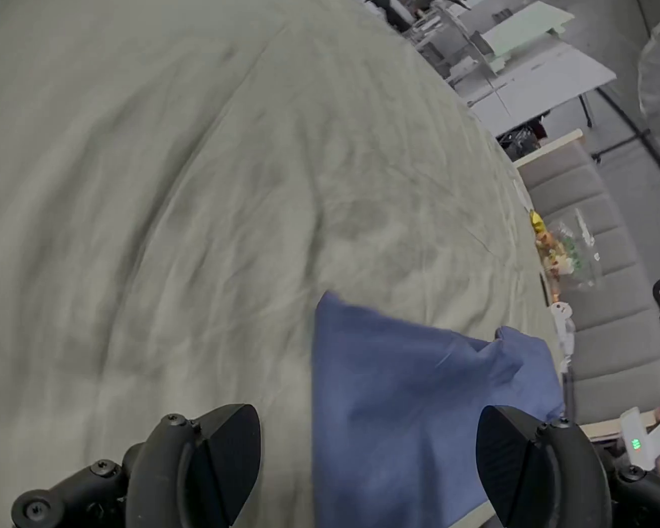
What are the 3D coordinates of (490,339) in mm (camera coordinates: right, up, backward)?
(198, -94, -309)

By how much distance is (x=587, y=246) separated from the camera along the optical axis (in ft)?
1.936

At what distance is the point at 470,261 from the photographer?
0.336 metres

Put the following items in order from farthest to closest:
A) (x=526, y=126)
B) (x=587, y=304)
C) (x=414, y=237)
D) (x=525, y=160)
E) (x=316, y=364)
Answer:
(x=526, y=126) → (x=525, y=160) → (x=587, y=304) → (x=414, y=237) → (x=316, y=364)

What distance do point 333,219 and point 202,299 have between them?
108 mm

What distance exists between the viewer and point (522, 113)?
2.151 m

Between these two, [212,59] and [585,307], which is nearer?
[212,59]

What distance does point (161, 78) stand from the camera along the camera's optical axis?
149 mm

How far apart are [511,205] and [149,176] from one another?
0.800m

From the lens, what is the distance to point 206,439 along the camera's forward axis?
0.069 m

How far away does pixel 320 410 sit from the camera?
0.466ft

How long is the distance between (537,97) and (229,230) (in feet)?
10.784

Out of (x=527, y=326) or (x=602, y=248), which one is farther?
(x=602, y=248)

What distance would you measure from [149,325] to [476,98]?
3983 millimetres

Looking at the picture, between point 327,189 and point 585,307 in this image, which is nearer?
point 327,189

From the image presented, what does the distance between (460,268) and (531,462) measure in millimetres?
277

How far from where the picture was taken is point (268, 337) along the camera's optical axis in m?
0.142

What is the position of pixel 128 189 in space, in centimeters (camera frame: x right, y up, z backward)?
(-10.2, 3.8, -12.0)

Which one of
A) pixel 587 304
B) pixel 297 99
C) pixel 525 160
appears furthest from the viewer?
pixel 525 160

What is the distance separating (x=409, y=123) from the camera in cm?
37.2

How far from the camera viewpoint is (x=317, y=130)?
22.8 cm

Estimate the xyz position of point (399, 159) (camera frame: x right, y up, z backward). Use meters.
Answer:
(0.075, 0.120, -0.305)

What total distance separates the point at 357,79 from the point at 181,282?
33.1 centimetres
